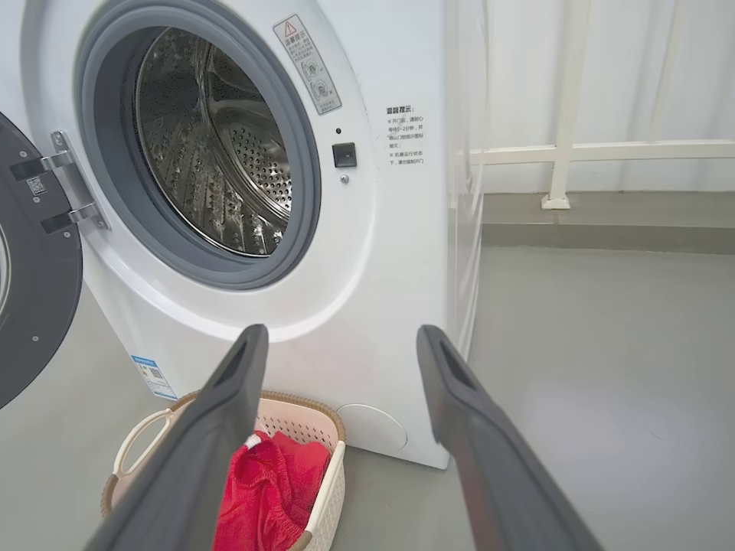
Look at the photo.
| the surface at (96,165)–the white railing seen at (569,150) distance (centimetres) | 115.1 |
| lens-to-surface at (10,506) distance (centimetres) | 54.6 |
| the white railing seen at (569,150) camera distance (centimetres) | 113.3 |
| the surface at (15,484) vs the surface at (344,200) closest | surface at (344,200) |
